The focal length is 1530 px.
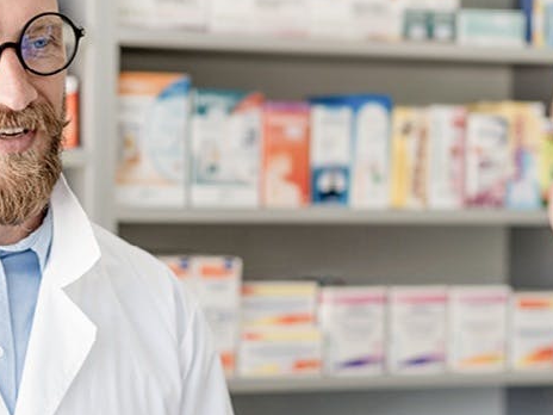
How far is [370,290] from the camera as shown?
341 centimetres

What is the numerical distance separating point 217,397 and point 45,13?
56cm

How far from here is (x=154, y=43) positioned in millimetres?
3169

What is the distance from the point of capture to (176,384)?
200cm

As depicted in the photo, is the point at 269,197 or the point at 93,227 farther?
the point at 269,197

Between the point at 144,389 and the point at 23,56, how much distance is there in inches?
17.7

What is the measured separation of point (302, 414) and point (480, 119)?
86 cm

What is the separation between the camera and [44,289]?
1916 millimetres

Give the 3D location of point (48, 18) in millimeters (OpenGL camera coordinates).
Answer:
(-287, 238, -1922)

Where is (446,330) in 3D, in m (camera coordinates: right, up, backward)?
(0.39, -0.28, -3.51)

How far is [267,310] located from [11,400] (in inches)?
59.3

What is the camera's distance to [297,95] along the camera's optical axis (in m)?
3.71

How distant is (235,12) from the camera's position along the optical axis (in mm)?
3251

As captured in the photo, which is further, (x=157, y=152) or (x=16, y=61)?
(x=157, y=152)

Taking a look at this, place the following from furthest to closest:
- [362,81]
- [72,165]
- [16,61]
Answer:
1. [362,81]
2. [72,165]
3. [16,61]

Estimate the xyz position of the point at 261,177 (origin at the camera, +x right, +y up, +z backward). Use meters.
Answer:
(-0.03, 0.07, -3.31)

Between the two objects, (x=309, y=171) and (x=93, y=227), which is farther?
(x=309, y=171)

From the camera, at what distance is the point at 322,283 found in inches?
135

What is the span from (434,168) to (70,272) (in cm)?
165

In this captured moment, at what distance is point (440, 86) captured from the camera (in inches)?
152

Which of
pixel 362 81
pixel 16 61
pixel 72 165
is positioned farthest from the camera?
pixel 362 81

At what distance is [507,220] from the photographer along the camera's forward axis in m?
3.51

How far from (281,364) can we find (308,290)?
171 mm
